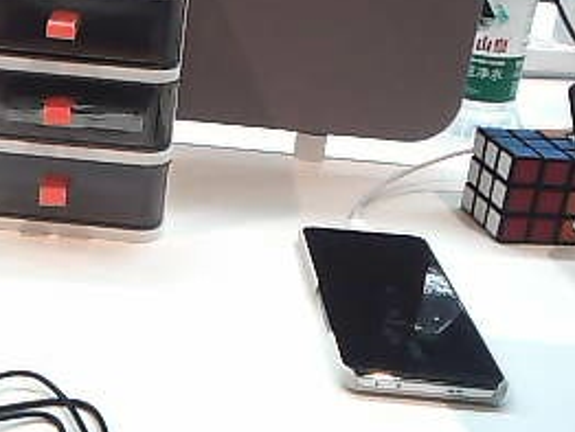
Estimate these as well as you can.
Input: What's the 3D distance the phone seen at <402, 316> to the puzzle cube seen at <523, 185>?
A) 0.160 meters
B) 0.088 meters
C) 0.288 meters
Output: A) 0.160 meters
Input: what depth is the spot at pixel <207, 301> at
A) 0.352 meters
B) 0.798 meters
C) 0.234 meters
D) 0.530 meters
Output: D) 0.530 meters
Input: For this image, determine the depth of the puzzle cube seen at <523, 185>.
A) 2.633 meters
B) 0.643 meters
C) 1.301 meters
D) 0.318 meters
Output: B) 0.643 meters
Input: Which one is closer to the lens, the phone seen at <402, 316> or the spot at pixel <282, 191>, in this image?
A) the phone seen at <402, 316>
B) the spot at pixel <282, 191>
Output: A) the phone seen at <402, 316>
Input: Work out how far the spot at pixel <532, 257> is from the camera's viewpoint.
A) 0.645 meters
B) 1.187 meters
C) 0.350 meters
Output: A) 0.645 meters
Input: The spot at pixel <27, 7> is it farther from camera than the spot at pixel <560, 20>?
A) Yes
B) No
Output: B) No
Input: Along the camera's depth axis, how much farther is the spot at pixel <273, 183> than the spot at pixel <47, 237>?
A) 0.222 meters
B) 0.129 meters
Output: B) 0.129 meters
